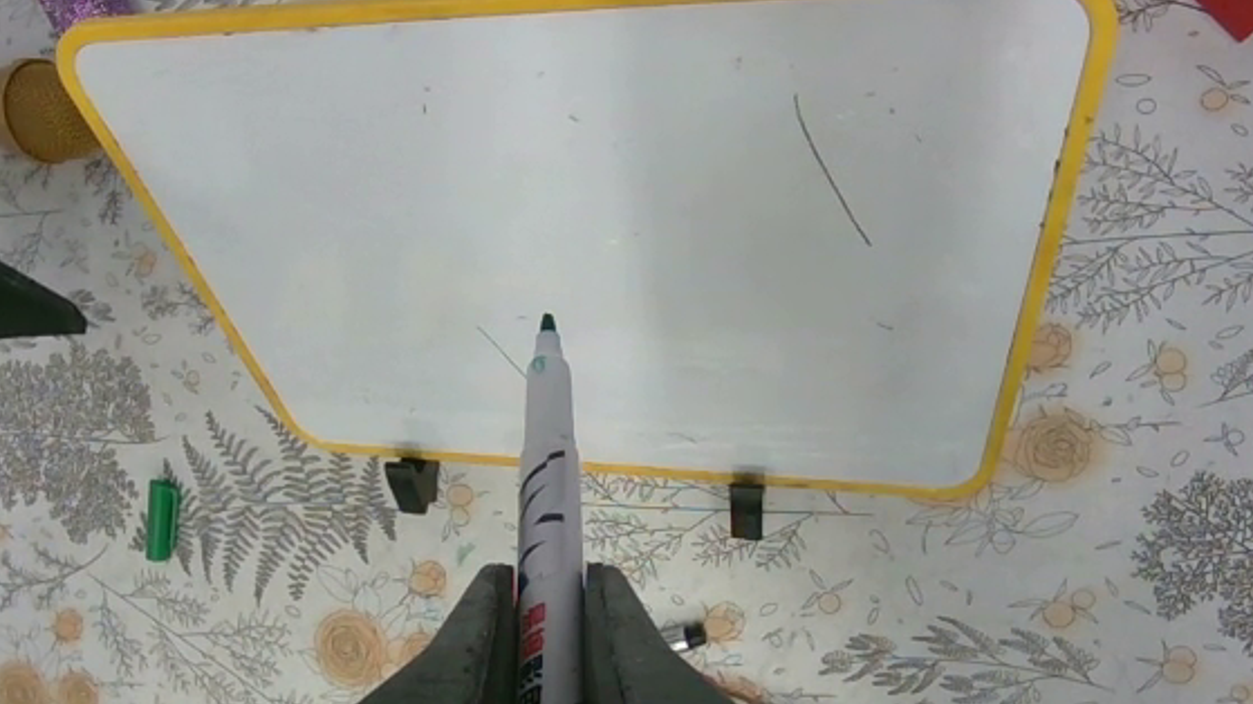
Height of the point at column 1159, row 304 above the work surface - 0 millimeters.
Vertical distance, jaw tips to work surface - 281 millimeters.
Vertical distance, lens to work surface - 422 millimeters.
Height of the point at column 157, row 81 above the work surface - 165 millimeters.
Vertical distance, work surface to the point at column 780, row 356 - 79 millimeters.
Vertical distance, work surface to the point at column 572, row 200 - 129 millimeters.
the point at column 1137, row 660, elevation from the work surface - 0 millimeters.
